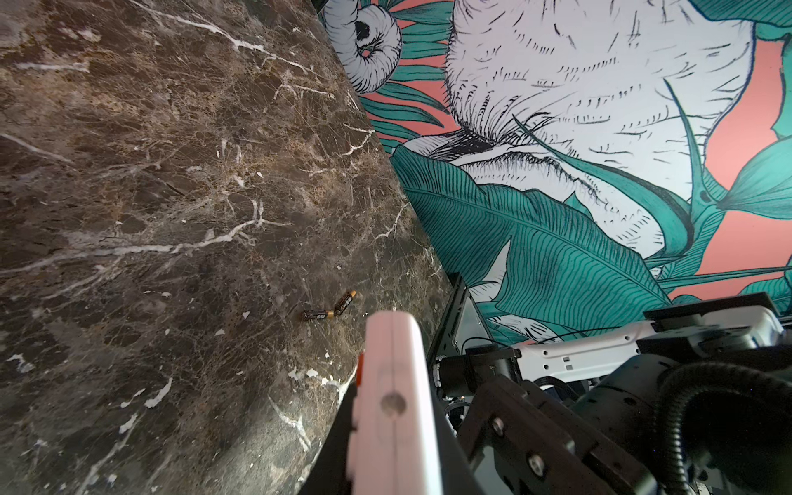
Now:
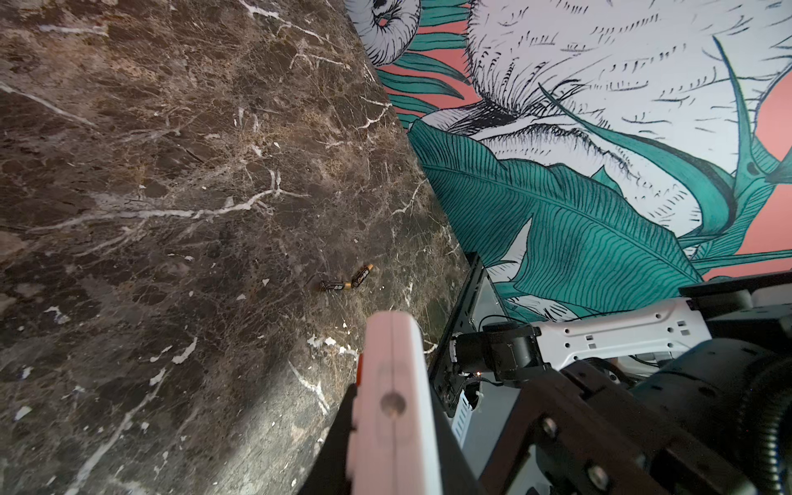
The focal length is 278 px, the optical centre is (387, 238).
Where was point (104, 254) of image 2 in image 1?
[75, 295]
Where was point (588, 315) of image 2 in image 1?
[566, 334]
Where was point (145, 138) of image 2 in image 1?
[124, 173]
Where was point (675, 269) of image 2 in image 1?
[643, 288]
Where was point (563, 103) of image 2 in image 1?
[536, 133]
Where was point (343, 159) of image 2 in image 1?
[326, 186]
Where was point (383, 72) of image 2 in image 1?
[367, 99]
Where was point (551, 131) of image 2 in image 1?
[525, 159]
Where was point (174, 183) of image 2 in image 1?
[153, 218]
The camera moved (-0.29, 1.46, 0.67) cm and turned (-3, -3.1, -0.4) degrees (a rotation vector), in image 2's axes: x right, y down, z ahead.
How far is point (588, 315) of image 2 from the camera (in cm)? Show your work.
Same point in image 1: (566, 334)
Lens distortion: small
Corrected for the turn = (566, 334) rotated by (3, 3.1, 0.4) degrees = (584, 323)
Shift in y = 323 - 315 = 8 px, too small to triangulate
Depth by eye ≈ 68.6 cm
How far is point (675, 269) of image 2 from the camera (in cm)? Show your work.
Same point in image 1: (643, 288)
Lens distortion: small
Corrected for the turn = (643, 288) rotated by (3, 3.1, 0.4) degrees = (670, 277)
Shift in y = 277 - 269 = 8 px, too small to triangulate
Depth by eye ≈ 57.0 cm
